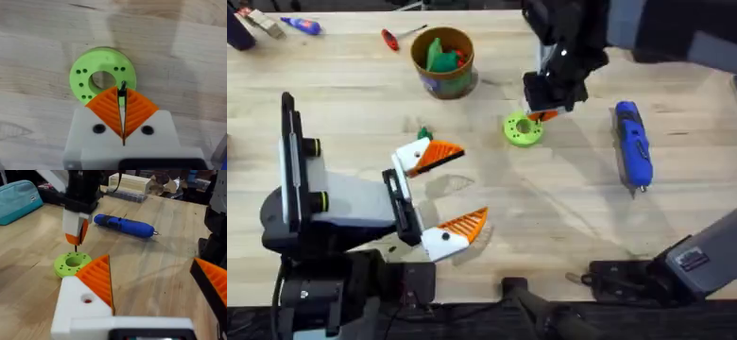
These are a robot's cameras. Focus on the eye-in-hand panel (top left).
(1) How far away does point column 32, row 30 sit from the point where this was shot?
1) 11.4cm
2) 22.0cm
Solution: 2) 22.0cm
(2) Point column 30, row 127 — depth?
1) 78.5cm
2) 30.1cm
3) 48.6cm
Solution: 2) 30.1cm
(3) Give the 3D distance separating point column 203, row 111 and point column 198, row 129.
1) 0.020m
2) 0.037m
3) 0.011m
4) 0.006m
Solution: 2) 0.037m
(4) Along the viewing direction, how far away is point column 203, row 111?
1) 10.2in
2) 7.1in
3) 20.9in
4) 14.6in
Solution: 1) 10.2in
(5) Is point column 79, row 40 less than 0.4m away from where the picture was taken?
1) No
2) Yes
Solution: 2) Yes
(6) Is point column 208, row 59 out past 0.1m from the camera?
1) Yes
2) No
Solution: 1) Yes
